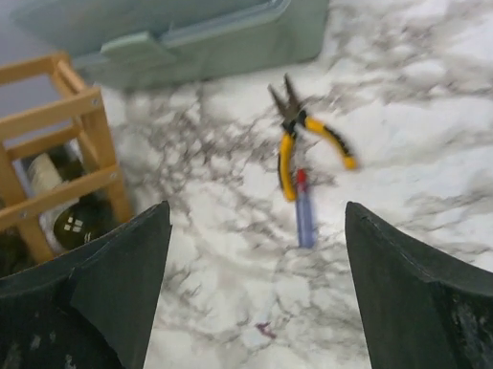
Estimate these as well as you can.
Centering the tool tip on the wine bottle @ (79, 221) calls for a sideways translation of 226 mm to the left.
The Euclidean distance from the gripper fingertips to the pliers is 307 mm.
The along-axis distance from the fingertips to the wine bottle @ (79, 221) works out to 160 mm.
